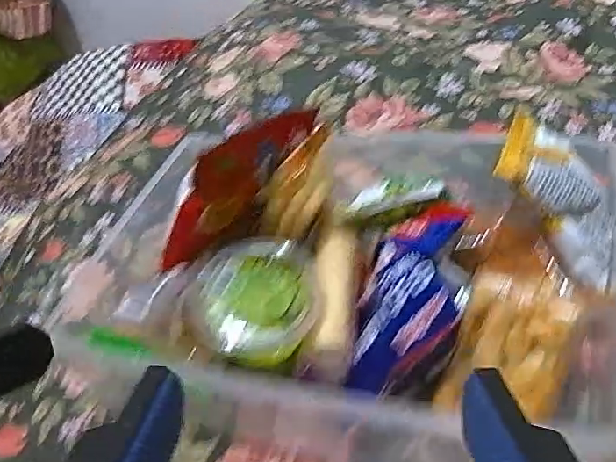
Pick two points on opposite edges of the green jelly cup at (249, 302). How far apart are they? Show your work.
Physical size ≈ 5.7 cm
Opposite edges: (187, 294), (311, 311)
Size in pixels = √((311 - 187)² + (311 - 294)²) = 125 px
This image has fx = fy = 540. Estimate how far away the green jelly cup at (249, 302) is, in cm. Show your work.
Depth = focal length × physical size / size in pixels = 540 × 5.7 / 125 = 24.6 cm
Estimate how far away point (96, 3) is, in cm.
144.5
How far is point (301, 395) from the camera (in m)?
0.179
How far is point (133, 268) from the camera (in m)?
0.282
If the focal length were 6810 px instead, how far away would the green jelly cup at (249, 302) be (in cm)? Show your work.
Depth = focal length × physical size / size in pixels = 6810 × 5.7 / 125 = 310.5 cm
